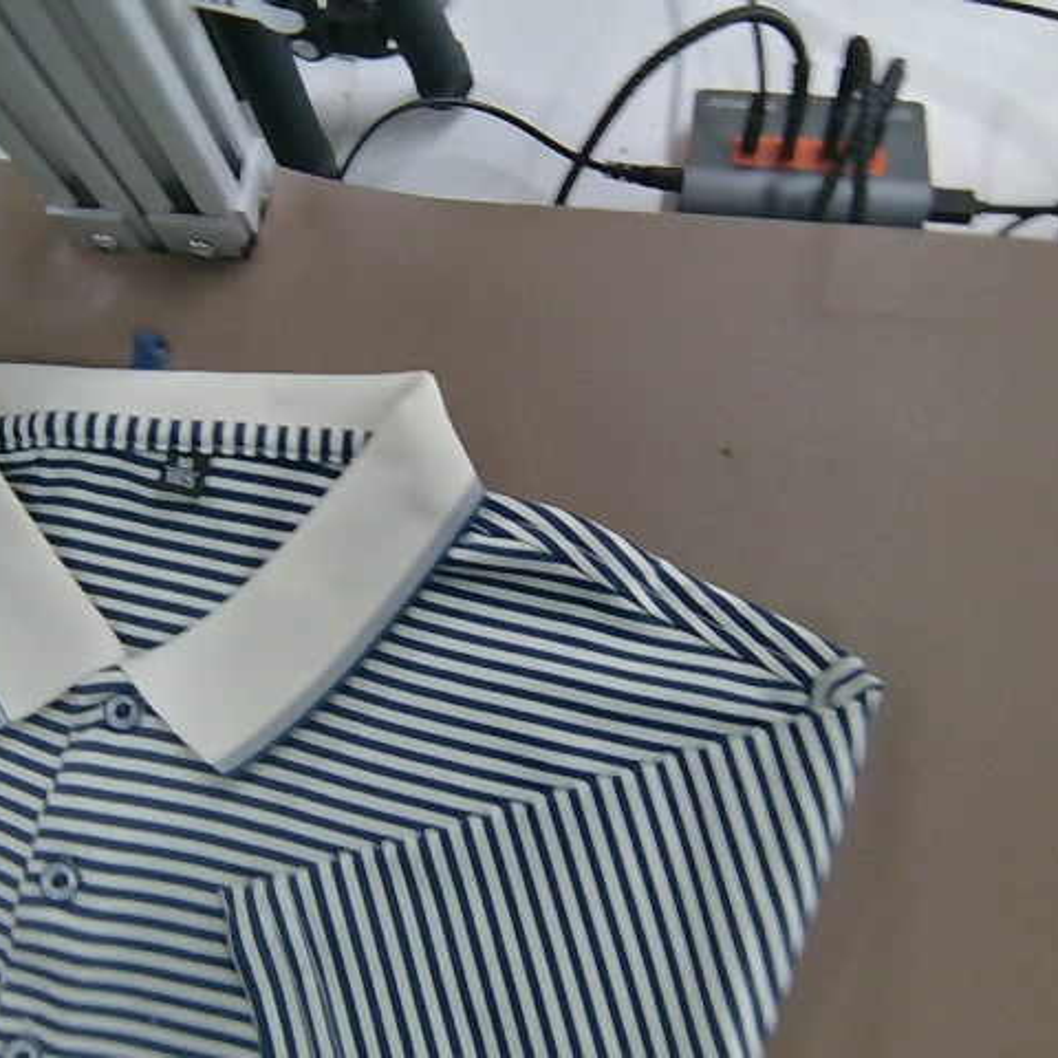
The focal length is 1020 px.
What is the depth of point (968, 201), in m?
0.40
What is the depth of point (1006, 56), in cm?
43.5
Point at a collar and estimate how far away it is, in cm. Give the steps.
Pixel: (241, 673)
Edges: (173, 727), (181, 372)
Span in pixels = √((181 − 173)² + (727 − 372)²) = 355 px
Actual span ≈ 11.0 cm
Distance from the camera = focal length × actual span ÷ span in pixels = 1020 × 11.0 ÷ 355 = 31.6 cm
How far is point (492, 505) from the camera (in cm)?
30.4
